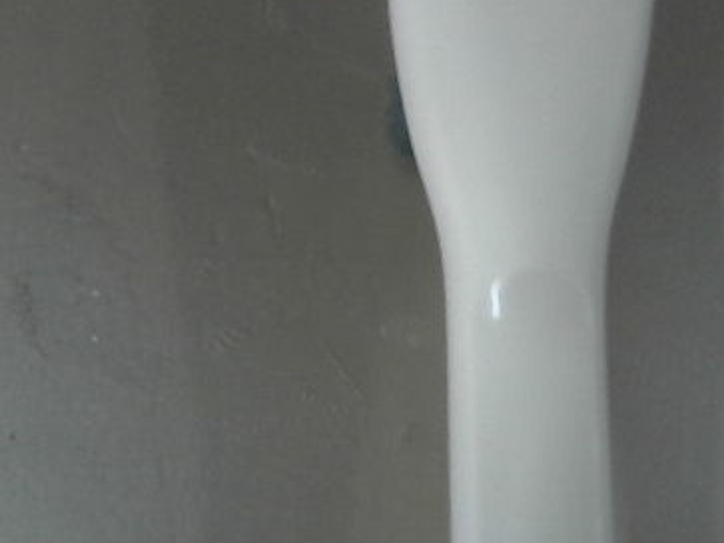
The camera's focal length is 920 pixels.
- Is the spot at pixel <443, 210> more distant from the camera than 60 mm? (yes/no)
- Yes.
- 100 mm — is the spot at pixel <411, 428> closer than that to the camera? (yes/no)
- No.
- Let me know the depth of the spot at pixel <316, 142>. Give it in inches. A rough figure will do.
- I'd estimate 7 in.
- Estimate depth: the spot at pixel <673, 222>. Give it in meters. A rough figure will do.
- That's 0.18 m.
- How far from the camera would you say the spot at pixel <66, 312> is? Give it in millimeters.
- It's 187 mm away.
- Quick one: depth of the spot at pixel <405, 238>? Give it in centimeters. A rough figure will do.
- 18 cm, roughly.
